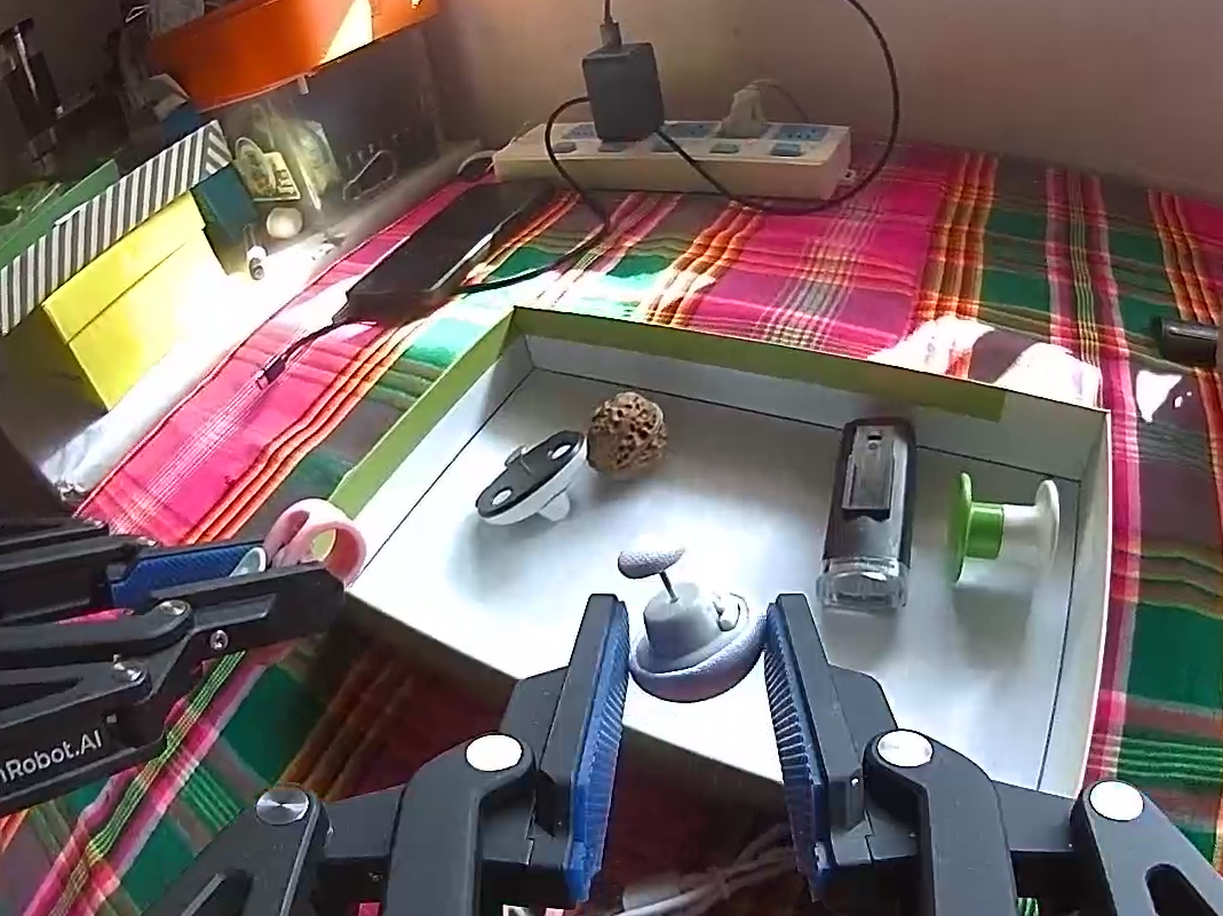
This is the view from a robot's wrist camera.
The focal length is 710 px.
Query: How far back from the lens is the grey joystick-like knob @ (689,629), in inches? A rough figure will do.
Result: 4
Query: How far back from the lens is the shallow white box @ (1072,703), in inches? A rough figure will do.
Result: 6
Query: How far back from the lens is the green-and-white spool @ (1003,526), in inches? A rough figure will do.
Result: 8
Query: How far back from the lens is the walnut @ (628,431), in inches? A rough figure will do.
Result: 10
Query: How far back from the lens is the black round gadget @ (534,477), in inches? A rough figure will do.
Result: 9
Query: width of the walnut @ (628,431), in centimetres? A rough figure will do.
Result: 3
